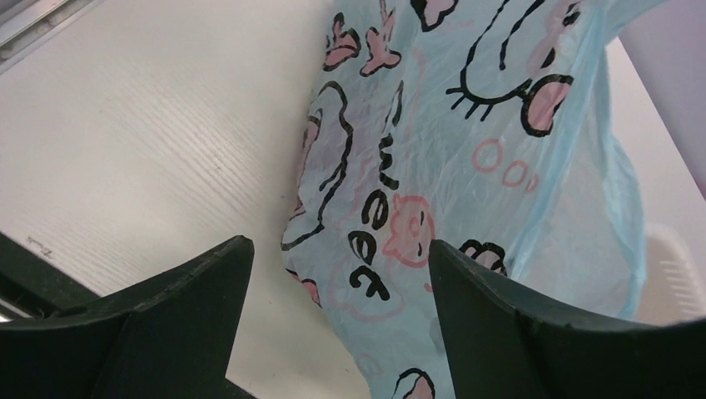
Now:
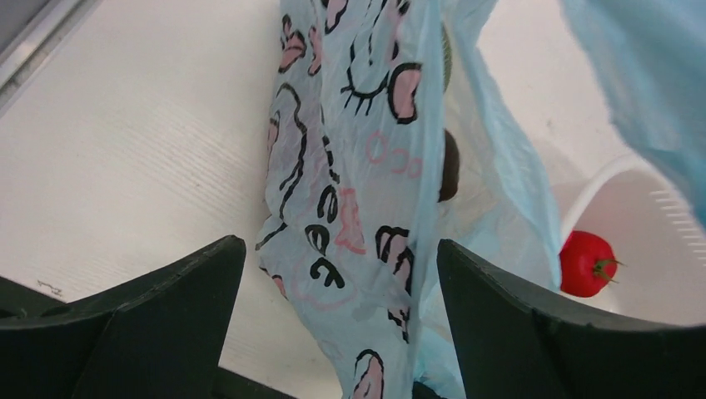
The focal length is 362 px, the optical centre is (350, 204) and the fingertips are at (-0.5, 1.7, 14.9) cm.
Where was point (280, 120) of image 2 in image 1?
[323, 118]
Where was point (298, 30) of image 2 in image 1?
[353, 29]
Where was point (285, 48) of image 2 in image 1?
[331, 47]
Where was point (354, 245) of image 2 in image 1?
[405, 256]
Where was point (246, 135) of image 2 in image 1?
[279, 127]
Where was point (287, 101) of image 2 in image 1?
[332, 100]
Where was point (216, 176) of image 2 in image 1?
[238, 162]
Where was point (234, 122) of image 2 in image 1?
[270, 112]
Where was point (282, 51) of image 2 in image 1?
[327, 49]
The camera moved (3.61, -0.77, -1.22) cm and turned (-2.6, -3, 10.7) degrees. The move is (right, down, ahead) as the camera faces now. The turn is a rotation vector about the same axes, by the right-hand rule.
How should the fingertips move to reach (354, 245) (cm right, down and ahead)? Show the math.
Match in image 1: (405, 256)
Lens distortion: small
Without the rotation = (405, 256) rotated by (2.6, 3, -10.7) degrees = (431, 227)
Disparity in x = 431 − 354 = 77 px
Pixels from centre = 431 − 350 = 81 px
Depth = (focal length × move right − pixels from centre × move ahead) / disparity = (362 × 3.61 − 81 × (-1.22)) / 77 = (1306.82 − (-98.82)) / 77 = 1405.64 / 77 = 18.3 cm
Right of the camera = (x − centre x) × depth / focal length = (354 − 350) × 18.3 / 362 = 0.2 cm
Down from the camera = (y − centre y) × depth / focal length = (245 − 204) × 18.3 / 362 = 2.1 cm
Offset = (right, down, depth) − fingertips = (0.2, 2.1, 18.3) − (-0.5, 1.7, 14.9) = (0.7, 0.4, 3.4) cm
Between the fingers? no
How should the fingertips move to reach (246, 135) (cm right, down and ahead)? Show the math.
Match in image 1: (279, 127)
Lens distortion: small
Without the rotation = (279, 127) rotated by (2.6, 3, -10.7) degrees = (283, 123)
Disparity in x = 283 − 246 = 37 px
Pixels from centre = 283 − 350 = -67 px
Depth = (focal length × move right − pixels from centre × move ahead) / disparity = (362 × 3.61 − (-67) × (-1.22)) / 37 = (1306.82 − 81.74) / 37 = 1225.08 / 37 = 33.1 cm
Right of the camera ≈ -9.7 cm
Down from the camera ≈ -6.4 cm
Offset = (right, down, depth) − fingertips = (-9.7, -6.4, 33.1) − (-0.5, 1.7, 14.9) = (-9.2, -8.1, 18.2) cm
Between the fingers? no
